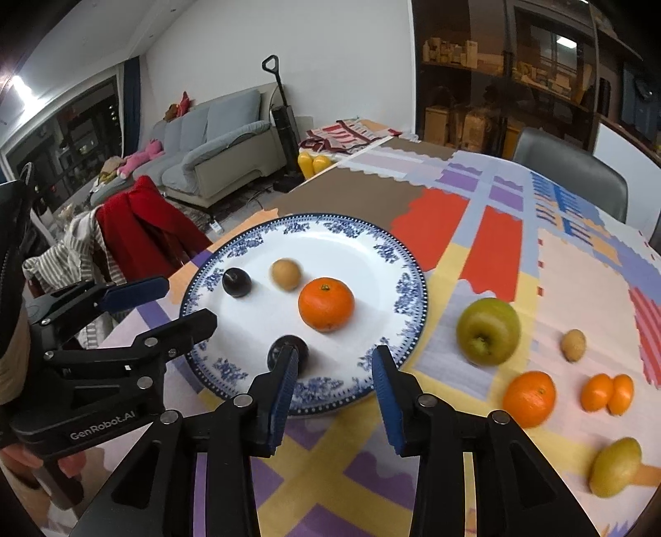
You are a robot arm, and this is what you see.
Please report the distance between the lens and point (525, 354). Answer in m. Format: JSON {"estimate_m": 0.159}
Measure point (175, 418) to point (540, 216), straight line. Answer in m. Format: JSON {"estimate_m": 0.458}
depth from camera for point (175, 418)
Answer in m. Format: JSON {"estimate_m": 0.062}
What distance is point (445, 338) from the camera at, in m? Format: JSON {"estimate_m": 0.181}
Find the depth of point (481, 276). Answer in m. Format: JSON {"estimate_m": 0.219}
